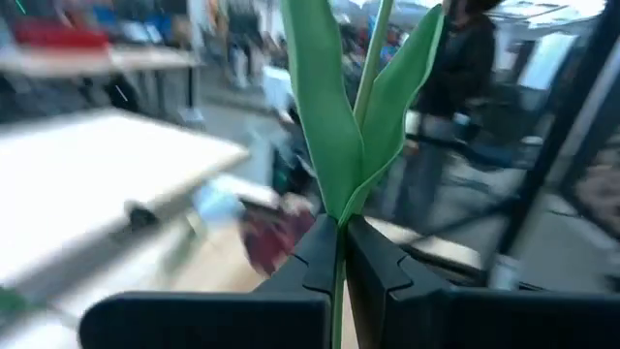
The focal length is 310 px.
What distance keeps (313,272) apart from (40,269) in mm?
744

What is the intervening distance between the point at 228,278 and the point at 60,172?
25.90 inches

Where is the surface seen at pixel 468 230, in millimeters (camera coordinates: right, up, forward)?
(324, -110, 647)

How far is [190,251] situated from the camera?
0.67 metres

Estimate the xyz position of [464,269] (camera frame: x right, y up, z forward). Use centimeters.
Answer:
(34.9, -21.3, 71.3)

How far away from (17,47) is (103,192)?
8.516 ft

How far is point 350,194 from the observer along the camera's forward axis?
0.11 metres

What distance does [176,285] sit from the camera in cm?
58.5

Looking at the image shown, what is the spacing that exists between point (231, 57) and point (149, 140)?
165.97 inches

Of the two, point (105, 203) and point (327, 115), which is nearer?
point (327, 115)

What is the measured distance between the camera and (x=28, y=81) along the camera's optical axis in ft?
7.47

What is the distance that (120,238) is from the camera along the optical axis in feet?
2.13

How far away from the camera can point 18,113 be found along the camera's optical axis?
229.2 cm

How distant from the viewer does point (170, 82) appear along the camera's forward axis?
3848 millimetres

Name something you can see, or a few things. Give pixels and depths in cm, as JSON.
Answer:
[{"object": "leaves", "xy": [333, 115], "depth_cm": 10.4}]

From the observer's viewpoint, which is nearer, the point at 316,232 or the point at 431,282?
the point at 431,282

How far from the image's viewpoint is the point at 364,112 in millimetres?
113
